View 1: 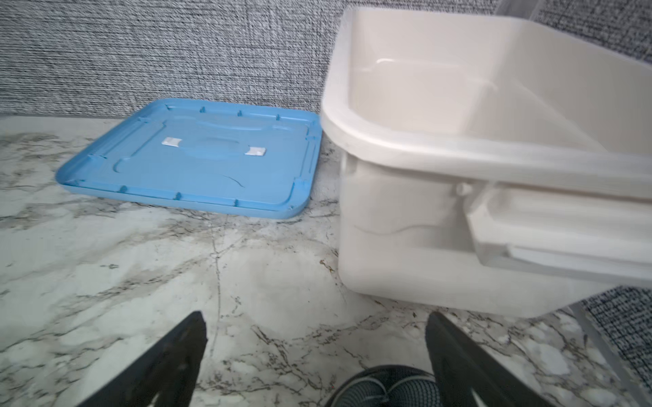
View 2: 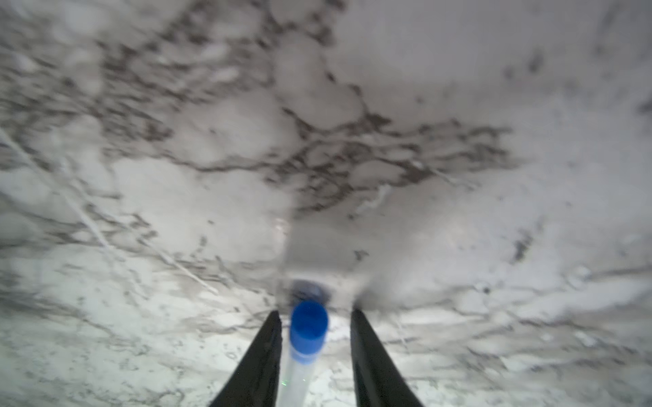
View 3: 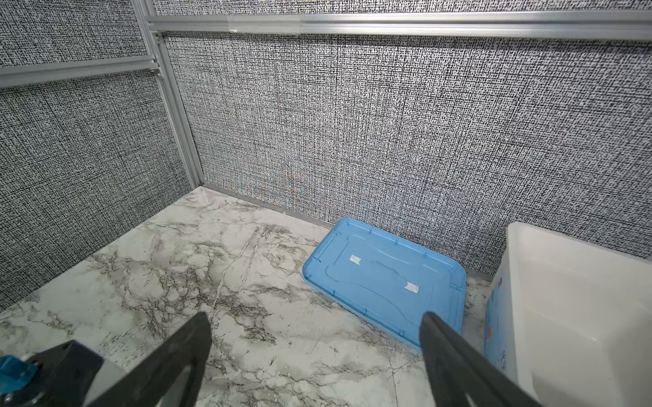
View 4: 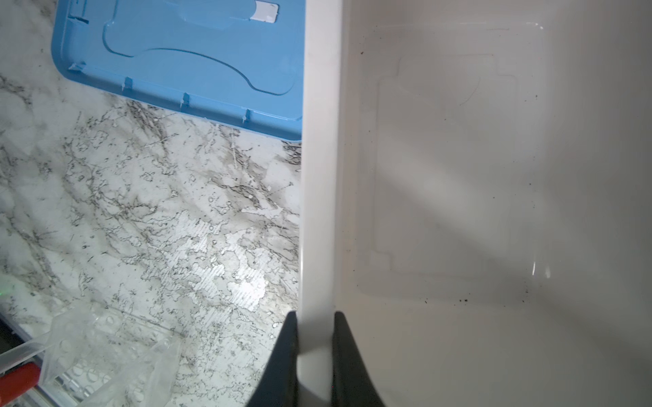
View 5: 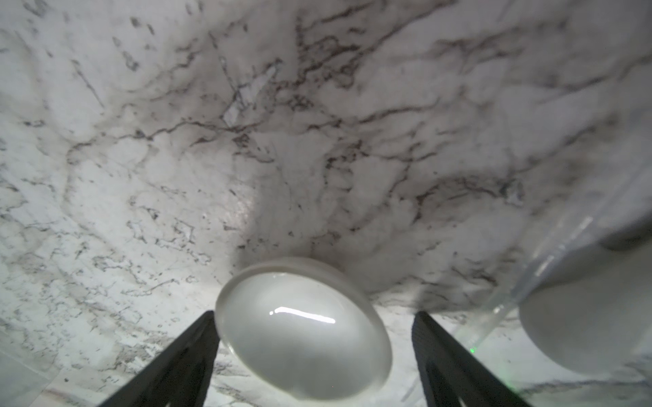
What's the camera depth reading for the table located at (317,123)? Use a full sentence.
From the lens, the table located at (317,123) is about 7.0 centimeters away.
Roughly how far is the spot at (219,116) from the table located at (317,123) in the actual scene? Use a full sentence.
The direct distance between the spot at (219,116) and the table located at (317,123) works out to 3.1 centimeters.
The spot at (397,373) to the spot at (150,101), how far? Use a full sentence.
The Euclidean distance from the spot at (397,373) to the spot at (150,101) measures 16.0 centimeters.
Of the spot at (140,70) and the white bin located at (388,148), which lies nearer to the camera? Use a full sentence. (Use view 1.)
Of the spot at (140,70) and the white bin located at (388,148), the one in front from the camera's view is the white bin located at (388,148).
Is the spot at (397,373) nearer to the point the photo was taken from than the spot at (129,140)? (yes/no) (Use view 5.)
no
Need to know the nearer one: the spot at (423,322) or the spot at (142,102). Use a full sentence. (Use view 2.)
Out of the spot at (423,322) and the spot at (142,102), closest to the camera is the spot at (142,102).
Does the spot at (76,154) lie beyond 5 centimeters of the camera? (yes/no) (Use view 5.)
yes
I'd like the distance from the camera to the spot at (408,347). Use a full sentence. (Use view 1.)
The depth at the spot at (408,347) is 19.0 centimeters.
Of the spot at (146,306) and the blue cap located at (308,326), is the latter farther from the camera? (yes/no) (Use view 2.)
no
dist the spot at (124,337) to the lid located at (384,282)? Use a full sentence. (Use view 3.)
The Euclidean distance from the spot at (124,337) to the lid located at (384,282) measures 53.4 centimeters.
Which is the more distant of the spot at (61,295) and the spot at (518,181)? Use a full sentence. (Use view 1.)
Comparing how far the spot at (61,295) and the spot at (518,181) are from the camera, the farther is the spot at (61,295).
